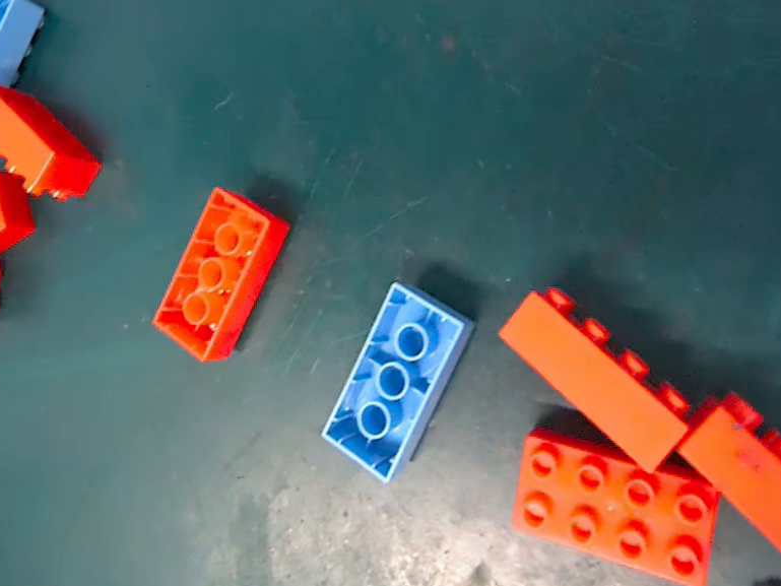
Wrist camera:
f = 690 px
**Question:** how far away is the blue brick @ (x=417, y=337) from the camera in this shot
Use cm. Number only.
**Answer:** 26.8

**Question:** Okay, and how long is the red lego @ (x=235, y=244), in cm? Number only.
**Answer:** 6.5

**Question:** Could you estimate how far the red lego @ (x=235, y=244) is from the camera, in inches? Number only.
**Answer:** 11.8

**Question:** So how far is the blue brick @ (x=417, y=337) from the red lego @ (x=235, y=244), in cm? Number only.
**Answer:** 9.0

